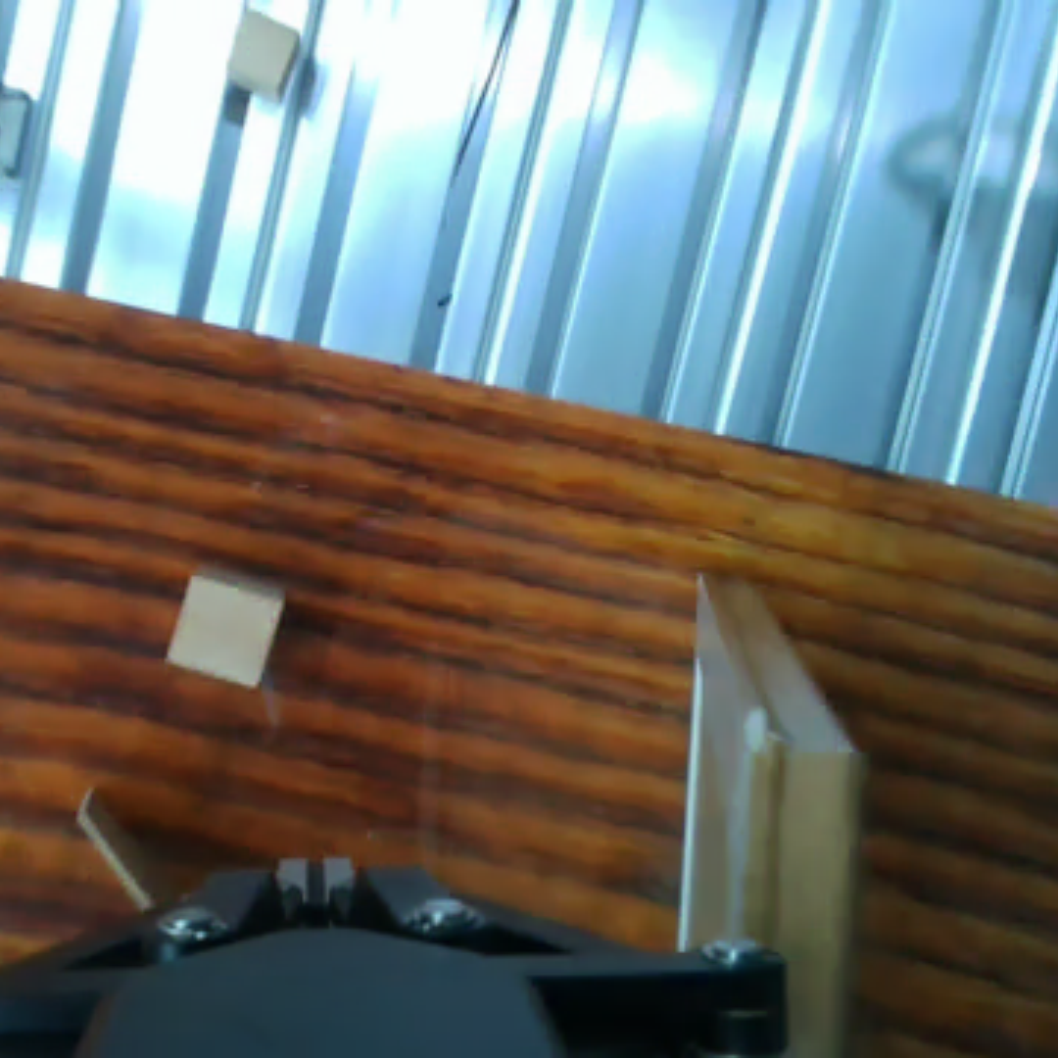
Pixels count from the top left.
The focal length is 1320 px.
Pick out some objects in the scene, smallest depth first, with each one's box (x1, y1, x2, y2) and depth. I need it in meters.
small wooden cube: [168, 570, 285, 688]; 0.418 m
small wooden cube: [229, 12, 300, 100]; 0.423 m

